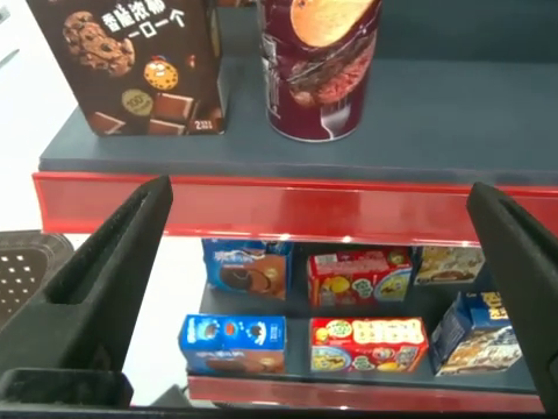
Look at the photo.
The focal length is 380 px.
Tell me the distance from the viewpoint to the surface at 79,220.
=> Roughly 24.9 cm
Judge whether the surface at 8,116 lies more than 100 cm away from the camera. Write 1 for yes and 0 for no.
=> 1
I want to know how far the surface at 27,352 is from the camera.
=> Roughly 6.9 cm
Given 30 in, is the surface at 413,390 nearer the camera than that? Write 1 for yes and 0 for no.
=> 1
